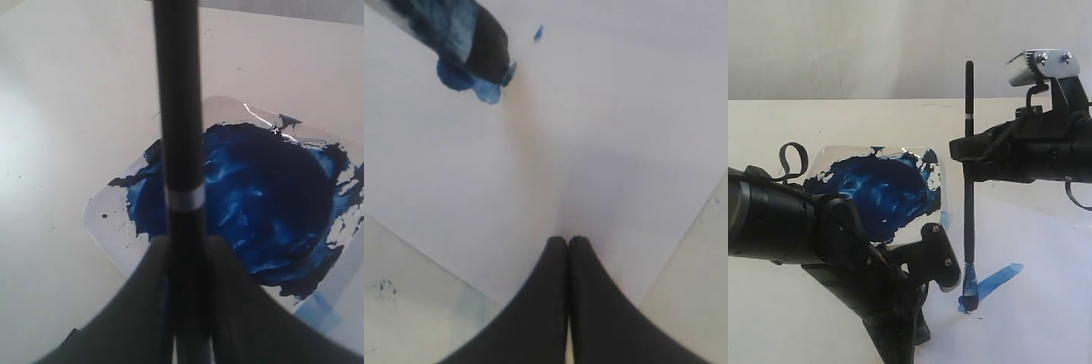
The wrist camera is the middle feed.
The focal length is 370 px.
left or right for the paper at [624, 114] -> Right.
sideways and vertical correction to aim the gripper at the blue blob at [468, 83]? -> 1.4 inches to the left / 2.1 inches up.
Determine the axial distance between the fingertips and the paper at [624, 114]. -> 1.3 inches.
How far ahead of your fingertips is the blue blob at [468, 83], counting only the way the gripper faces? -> 1.3 inches.
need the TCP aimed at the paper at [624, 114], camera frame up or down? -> Up.
